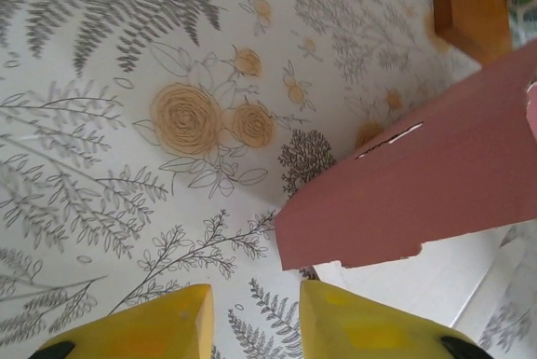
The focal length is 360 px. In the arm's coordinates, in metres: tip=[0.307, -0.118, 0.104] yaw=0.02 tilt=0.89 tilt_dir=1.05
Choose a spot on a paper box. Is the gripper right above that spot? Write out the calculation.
Paper box: pixel (457, 169)
Spot straight below the gripper: (152, 288)
Error right in the image ~ 0.054 m
Error up in the image ~ 0.036 m
Image right, in the arm's axes = (cos(yaw), sin(yaw)) = (cos(0.02), sin(0.02)) = (1.000, 0.020)
Image up, in the arm's axes = (-sin(yaw), cos(yaw)) = (-0.020, 1.000)
Move = error right * image right + error up * image up = 0.054 * (1.000, 0.020) + 0.036 * (-0.020, 1.000) = (0.053, 0.037) m
Target = tip + move = (0.307, -0.118) + (0.053, 0.037) = (0.360, -0.081) m
Distance to move = sqrt(0.053**2 + 0.037**2) = 0.065 m
Lined up (within 0.02 m)? 0.065 >= 0.02, so no
